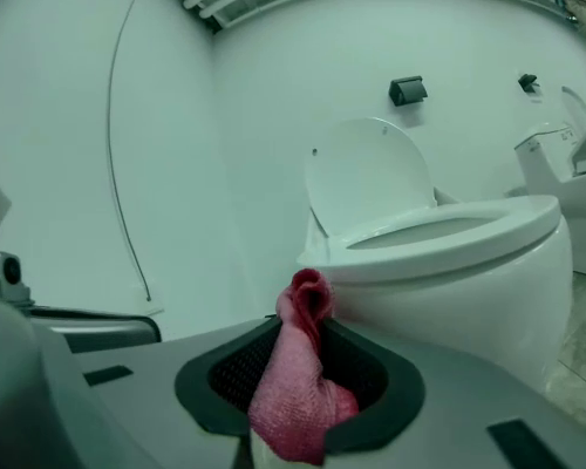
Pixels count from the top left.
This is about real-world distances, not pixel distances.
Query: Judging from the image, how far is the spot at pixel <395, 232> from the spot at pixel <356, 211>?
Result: Going straight from the spot at pixel <395, 232> to the spot at pixel <356, 211> covers 15.6cm.
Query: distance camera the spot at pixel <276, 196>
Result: As far as I can tell, the spot at pixel <276, 196> is 89.2cm from the camera.
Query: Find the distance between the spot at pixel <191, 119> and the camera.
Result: The distance from the camera to the spot at pixel <191, 119> is 77.2cm.
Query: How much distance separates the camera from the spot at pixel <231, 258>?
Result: In this image, the depth of the spot at pixel <231, 258> is roughly 85.0cm.
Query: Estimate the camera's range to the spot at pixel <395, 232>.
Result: The range from the camera to the spot at pixel <395, 232> is 33.4cm.
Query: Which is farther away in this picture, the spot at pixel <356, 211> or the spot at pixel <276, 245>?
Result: Between the spot at pixel <356, 211> and the spot at pixel <276, 245>, the one lying at greater depth is the spot at pixel <276, 245>.
